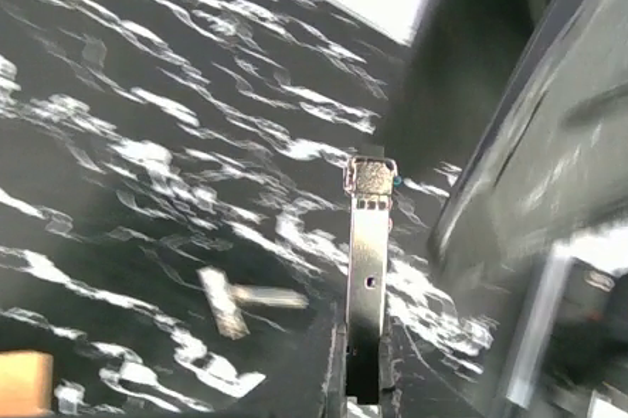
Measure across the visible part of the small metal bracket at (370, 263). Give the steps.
True span ~ 5.4 cm
Edge pixels: (370, 157), (370, 403)
Span in the image = 403 - 157 = 246 px
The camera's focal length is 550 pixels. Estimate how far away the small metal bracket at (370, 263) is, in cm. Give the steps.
Depth = focal length * true span / span in the image = 550 * 5.4 / 246 = 12.1 cm
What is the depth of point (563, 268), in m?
0.564
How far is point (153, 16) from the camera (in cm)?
52.5
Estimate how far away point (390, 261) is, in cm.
51.5
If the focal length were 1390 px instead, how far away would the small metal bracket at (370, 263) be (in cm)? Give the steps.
Depth = focal length * true span / span in the image = 1390 * 5.4 / 246 = 30.5 cm
